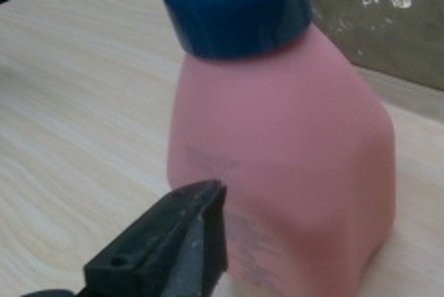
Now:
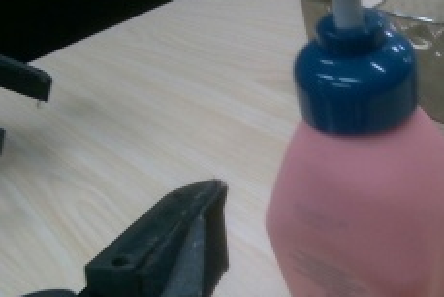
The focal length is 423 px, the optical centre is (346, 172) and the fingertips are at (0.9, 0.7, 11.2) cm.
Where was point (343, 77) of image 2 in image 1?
out of view
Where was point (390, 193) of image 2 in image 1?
[284, 124]
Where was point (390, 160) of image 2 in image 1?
[282, 86]
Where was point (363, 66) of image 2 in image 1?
out of view
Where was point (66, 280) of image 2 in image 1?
out of view
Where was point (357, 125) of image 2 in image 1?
[238, 45]
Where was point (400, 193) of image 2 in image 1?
[296, 124]
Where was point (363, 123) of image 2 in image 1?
[244, 43]
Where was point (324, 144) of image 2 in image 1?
[208, 75]
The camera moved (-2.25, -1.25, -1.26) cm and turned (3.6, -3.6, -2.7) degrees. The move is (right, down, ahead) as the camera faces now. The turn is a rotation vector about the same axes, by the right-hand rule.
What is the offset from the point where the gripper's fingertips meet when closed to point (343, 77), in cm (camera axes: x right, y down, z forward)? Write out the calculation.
Same point in image 1: out of view, so can't triangulate
Estimated depth ≈ 11.7 cm
Right of the camera = (x − centre x) × depth / focal length = (343 − 346) × 11.7 / 423 = -0.1 cm
Down from the camera = (y − centre y) × depth / focal length = (77 − 172) × 11.7 / 423 = -2.6 cm
Offset = (right, down, depth) − fingertips = (-0.1, -2.6, 11.7) − (0.9, 0.7, 11.2) = (-1.0, -3.3, 0.5) cm
Between the fingers? no
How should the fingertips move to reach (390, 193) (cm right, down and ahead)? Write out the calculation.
Same point in image 1: (284, 124)
Lens distortion: small
Without the rotation = (284, 124) rotated by (-3.6, 3.6, 2.7) degrees = (313, 149)
Parallax in x = 313 − 390 = -77 px
Pixels from centre = 313 − 346 = -33 px
Depth = (focal length × move right − pixels from centre × move ahead) / parallax = (423 × (-2.25) − (-33) × (-1.26)) / (-77) = (-951.75 − 41.58) / (-77) = -993.33 / (-77) = 12.9 cm
Right of the camera = (x − centre x) × depth / focal length = (390 − 346) × 12.9 / 423 = 1.3 cm
Down from the camera = (y − centre y) × depth / focal length = (193 − 172) × 12.9 / 423 = 0.6 cm
Offset = (right, down, depth) − fingertips = (1.3, 0.6, 12.9) − (0.9, 0.7, 11.2) = (0.4, -0.1, 1.7) cm
Between the fingers? no
